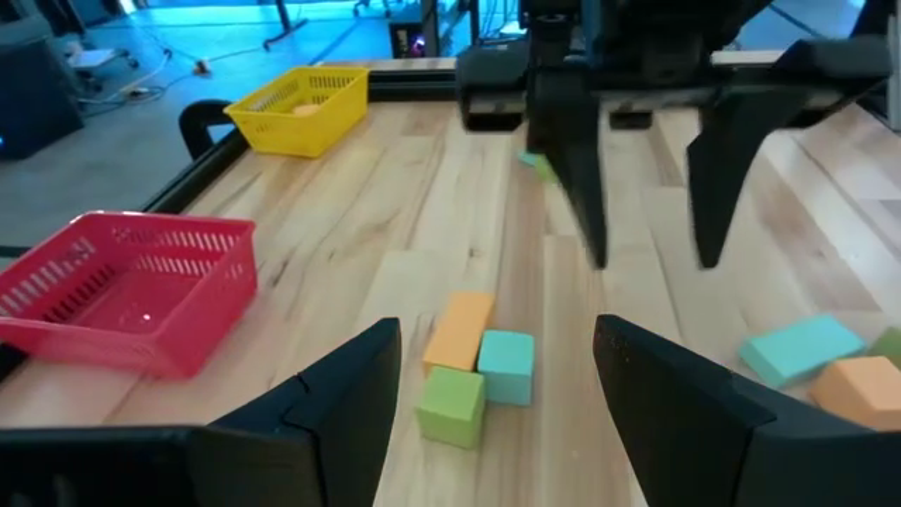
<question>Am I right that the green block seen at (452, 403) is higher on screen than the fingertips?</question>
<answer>No</answer>
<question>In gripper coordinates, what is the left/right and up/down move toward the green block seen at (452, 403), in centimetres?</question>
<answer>Left by 1.2 centimetres and down by 9.7 centimetres</answer>
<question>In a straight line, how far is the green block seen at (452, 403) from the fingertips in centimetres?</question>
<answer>14.0 centimetres</answer>
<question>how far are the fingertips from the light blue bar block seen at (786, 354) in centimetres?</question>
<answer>23.9 centimetres</answer>
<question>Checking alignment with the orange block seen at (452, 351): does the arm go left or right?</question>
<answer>Left</answer>
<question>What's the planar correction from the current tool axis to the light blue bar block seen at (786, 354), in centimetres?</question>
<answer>Right by 18.1 centimetres and down by 8.6 centimetres</answer>
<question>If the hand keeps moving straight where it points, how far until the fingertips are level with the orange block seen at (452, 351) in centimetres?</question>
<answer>13.3 centimetres</answer>
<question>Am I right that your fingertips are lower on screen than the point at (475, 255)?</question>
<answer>Yes</answer>
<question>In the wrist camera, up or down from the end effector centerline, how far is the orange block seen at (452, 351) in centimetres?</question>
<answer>Down by 8.5 centimetres</answer>
